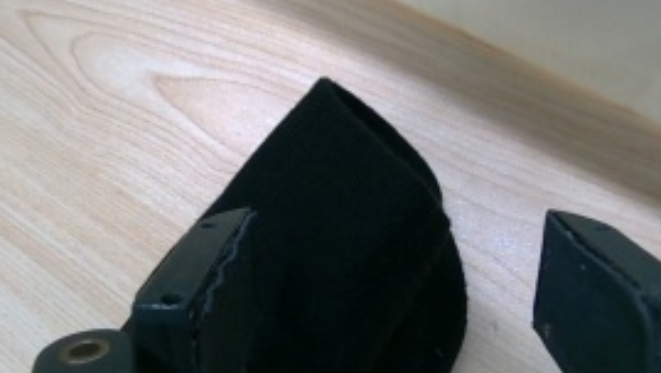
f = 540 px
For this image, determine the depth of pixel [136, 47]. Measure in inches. 8.1 in
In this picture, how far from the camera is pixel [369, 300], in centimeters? 14.4 cm
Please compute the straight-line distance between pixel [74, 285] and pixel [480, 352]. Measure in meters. 0.132 m
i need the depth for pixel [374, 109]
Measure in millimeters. 178 mm
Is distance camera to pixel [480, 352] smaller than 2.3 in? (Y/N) N
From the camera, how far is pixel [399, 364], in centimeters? 14.1 cm
